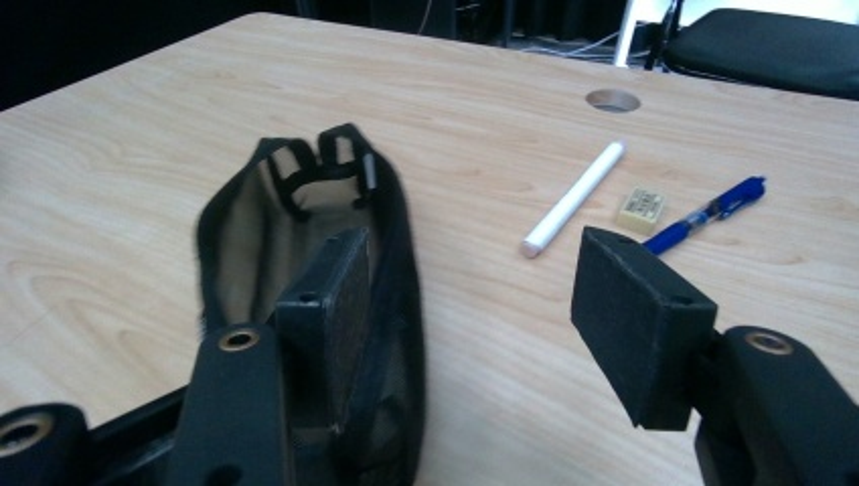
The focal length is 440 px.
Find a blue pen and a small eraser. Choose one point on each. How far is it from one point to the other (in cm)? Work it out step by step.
Blue pen: pixel (712, 213), depth ≈ 28.1 cm
Small eraser: pixel (641, 203), depth ≈ 28.5 cm
Difference in the image plane ≈ 4.5 cm
Depth difference = 28.5 − 28.1 = 0.4 cm
Total distance = √(difference in the image plane² + depth difference²) = √(4.5² + 0.4²) = 4.5 cm
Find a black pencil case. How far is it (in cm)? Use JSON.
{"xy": [306, 213], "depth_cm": 30.5}
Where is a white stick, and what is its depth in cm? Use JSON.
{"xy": [572, 197], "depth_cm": 29.5}
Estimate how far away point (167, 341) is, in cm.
23.6
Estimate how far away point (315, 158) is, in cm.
28.6
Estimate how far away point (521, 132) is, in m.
0.379
